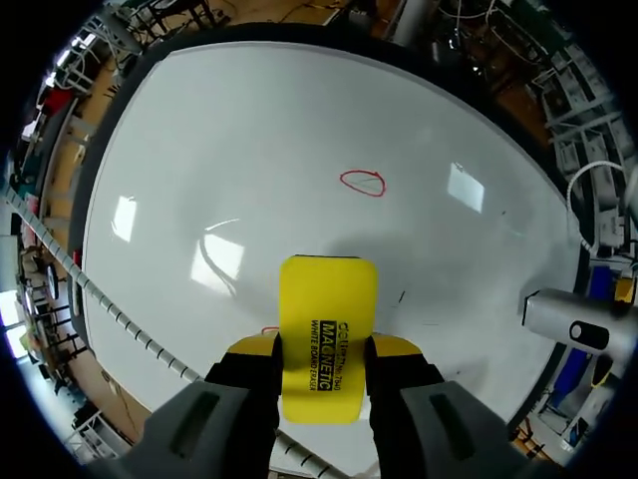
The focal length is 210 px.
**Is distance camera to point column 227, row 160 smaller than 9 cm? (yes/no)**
No.

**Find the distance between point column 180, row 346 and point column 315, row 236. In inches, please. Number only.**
7.5

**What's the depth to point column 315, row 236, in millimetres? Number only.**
171

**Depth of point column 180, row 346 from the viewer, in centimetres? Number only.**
17.0

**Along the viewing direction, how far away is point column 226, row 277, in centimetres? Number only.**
17.0

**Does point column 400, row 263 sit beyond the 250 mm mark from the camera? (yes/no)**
No.

